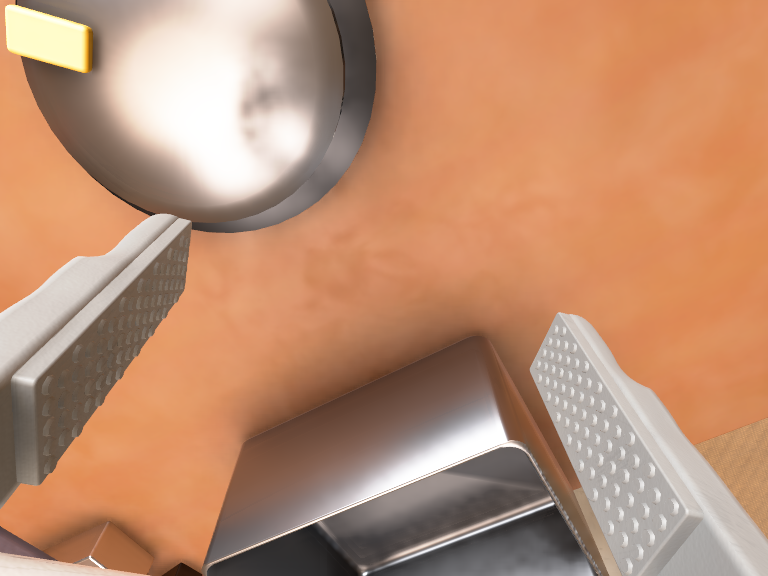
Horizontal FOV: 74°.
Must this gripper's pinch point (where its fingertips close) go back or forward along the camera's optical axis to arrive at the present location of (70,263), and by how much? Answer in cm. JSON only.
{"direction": "back", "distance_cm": 4.6}

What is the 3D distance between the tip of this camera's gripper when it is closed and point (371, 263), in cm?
13.5

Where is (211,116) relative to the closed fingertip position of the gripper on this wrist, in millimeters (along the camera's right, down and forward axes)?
(-64, -70, 51)

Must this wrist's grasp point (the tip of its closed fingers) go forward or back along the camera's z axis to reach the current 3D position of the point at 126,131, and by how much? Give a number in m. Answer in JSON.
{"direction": "forward", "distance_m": 0.054}

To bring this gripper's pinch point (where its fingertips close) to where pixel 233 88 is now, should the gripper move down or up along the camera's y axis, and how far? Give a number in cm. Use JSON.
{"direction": "up", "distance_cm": 8.0}

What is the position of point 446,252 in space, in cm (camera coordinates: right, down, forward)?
(3.4, -1.9, 27.8)

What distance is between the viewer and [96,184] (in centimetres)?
25.8

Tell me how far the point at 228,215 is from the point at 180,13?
0.257 ft

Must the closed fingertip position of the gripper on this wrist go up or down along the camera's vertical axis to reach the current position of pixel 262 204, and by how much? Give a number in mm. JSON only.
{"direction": "up", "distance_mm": 40}

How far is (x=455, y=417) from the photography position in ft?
0.82

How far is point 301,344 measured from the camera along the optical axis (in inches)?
11.96

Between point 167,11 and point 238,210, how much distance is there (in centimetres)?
7.7

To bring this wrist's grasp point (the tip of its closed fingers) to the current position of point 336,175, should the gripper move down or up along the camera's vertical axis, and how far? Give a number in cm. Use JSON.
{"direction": "up", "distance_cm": 5.7}

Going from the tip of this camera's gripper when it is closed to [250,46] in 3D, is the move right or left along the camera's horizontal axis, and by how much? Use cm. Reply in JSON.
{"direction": "left", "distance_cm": 4.6}

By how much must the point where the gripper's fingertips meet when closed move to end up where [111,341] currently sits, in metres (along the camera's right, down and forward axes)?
(-0.049, 0.006, -0.050)

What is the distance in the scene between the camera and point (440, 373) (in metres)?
0.28

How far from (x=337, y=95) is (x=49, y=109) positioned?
0.11 m

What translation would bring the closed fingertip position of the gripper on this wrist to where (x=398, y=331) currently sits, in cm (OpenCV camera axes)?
(1.1, 2.2, 15.4)

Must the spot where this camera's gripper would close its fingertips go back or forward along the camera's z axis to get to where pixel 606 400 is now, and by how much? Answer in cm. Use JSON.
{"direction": "back", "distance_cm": 3.0}

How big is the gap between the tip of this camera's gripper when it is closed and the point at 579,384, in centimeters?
5.9
